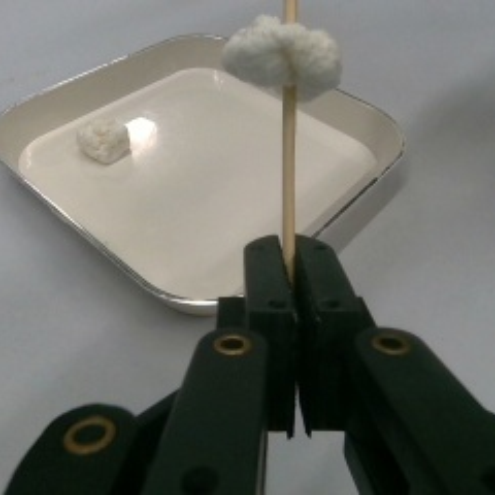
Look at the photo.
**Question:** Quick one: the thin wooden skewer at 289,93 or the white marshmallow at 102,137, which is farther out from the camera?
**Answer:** Looks like the white marshmallow.

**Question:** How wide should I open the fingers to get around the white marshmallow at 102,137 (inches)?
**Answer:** Somewhere near 0.9 inches.

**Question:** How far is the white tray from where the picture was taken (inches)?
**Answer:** It's roughly 7.6 inches from the lens.

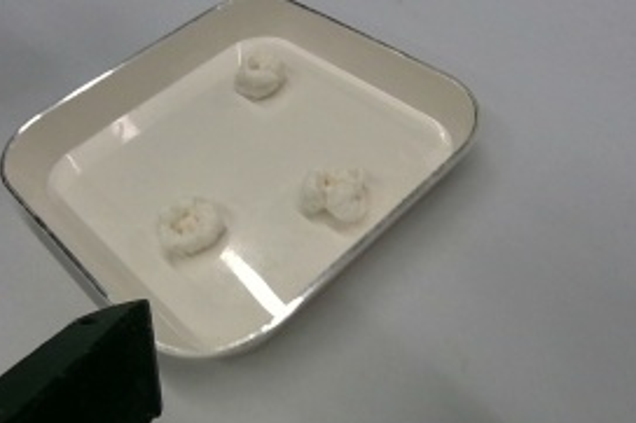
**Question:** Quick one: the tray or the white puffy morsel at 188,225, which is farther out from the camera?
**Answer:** Looks like the tray.

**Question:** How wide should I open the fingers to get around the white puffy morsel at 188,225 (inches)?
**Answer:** Somewhere near 0.9 inches.

